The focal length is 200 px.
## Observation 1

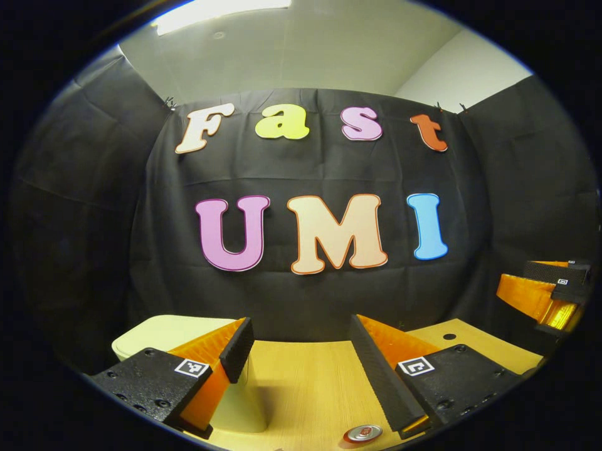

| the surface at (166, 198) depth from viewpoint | 72.8 cm. |
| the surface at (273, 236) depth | 69.0 cm. |
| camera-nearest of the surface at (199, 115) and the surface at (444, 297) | The surface at (444, 297). |
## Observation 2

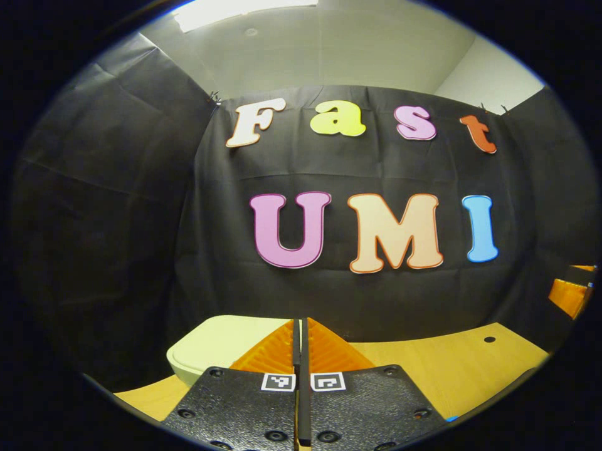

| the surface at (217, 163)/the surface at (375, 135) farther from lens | The surface at (217, 163). |
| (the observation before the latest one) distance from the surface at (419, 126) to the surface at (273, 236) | 88.8 cm. |
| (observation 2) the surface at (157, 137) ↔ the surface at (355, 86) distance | 91.3 cm. |
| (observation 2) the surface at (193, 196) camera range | 81.1 cm. |
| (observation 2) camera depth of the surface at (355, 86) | 73.4 cm. |
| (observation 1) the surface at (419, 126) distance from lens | 73.1 cm. |
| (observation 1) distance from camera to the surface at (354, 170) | 71.3 cm. |
